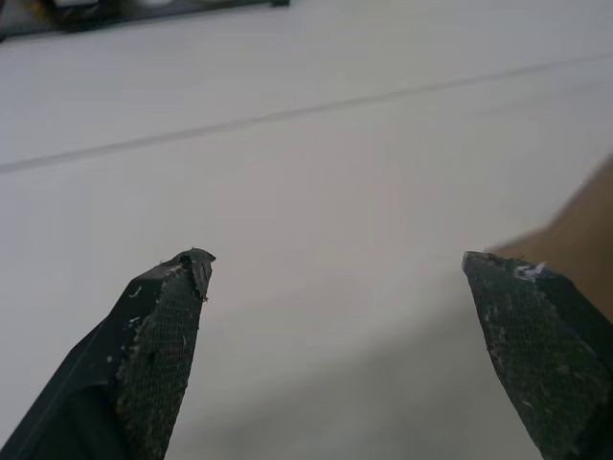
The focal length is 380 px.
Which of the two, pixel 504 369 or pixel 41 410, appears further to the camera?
pixel 504 369

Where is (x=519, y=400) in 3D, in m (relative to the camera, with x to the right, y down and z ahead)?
(0.043, 0.034, 0.075)

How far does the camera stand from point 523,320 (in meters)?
0.074

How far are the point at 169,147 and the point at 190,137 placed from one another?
0.015 meters

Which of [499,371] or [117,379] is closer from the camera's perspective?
[117,379]

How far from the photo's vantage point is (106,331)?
63 mm

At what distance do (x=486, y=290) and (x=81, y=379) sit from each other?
84 millimetres

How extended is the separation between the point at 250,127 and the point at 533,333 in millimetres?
216

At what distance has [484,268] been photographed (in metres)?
0.090

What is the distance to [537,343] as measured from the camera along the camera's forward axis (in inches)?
2.74

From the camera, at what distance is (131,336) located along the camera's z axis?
0.203 ft

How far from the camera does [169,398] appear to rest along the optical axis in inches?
2.85

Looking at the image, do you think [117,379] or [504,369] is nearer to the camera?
[117,379]

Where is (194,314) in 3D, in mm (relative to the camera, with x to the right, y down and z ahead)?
(-27, 20, 91)

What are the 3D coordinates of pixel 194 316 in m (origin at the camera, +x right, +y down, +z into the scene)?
(-0.027, 0.021, 0.091)

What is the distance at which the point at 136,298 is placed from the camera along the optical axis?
0.231 ft

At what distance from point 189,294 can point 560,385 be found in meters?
0.076

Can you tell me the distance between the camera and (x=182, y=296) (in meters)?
0.083

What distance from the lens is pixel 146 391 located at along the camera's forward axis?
64mm
